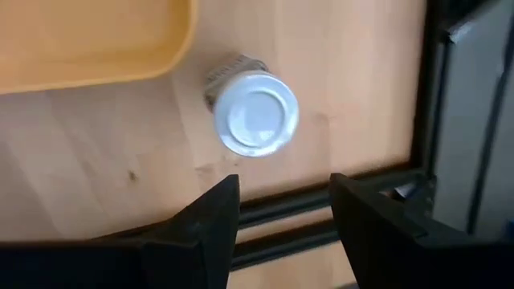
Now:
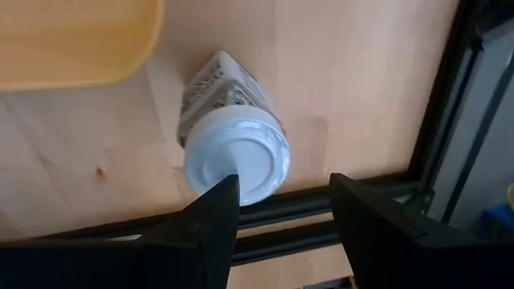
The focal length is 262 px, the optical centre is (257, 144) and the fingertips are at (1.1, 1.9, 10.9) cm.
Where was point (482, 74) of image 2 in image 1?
[457, 64]
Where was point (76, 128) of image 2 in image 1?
[115, 136]
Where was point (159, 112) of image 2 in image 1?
[182, 119]
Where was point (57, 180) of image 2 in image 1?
[96, 185]
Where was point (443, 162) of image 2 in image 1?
[441, 150]
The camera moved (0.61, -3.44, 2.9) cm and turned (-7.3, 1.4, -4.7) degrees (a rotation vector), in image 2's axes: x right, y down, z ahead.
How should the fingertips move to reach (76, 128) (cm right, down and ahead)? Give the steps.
Same point in image 1: (115, 136)
Lens distortion: small
Without the rotation = (115, 136) rotated by (7.3, -1.4, 4.7) degrees = (107, 90)
Shift in y = 90 - 128 = -38 px
Pixels from centre = 90 - 144 = -54 px
Depth = (focal length · move down - pixels from centre · move ahead) / shift = (262 · (-3.44) - (-54) · 2.9) / (-38) = (-901.28 - (-156.6)) / (-38) = -744.68 / (-38) = 19.6 cm
Right of the camera ≈ -13.7 cm
Down from the camera ≈ -1.2 cm
Offset = (right, down, depth) - fingertips = (-13.7, -1.2, 19.6) - (1.1, 1.9, 10.9) = (-14.8, -3.1, 8.7) cm
If I closed now, would that point be between the fingertips? no
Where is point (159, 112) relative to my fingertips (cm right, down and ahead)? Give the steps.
Same point in image 1: (182, 119)
Lens distortion: small
Without the rotation = (182, 119) rotated by (7.3, -1.4, 4.7) degrees = (177, 78)
Shift in y = 78 - 112 = -34 px
Pixels from centre = 78 - 144 = -66 px
Depth = (focal length · move down - pixels from centre · move ahead) / shift = (262 · (-3.44) - (-66) · 2.9) / (-34) = (-901.28 - (-191.4)) / (-34) = -709.88 / (-34) = 20.9 cm
Right of the camera = (x - centre x) · depth / focal length = (159 - 257) · 20.9 / 262 = -7.8 cm
Down from the camera = (y - centre y) · depth / focal length = (112 - 144) · 20.9 / 262 = -2.6 cm
Offset = (right, down, depth) - fingertips = (-7.8, -2.6, 20.9) - (1.1, 1.9, 10.9) = (-8.9, -4.5, 10.0) cm
If I closed now, would that point be between the fingertips? no
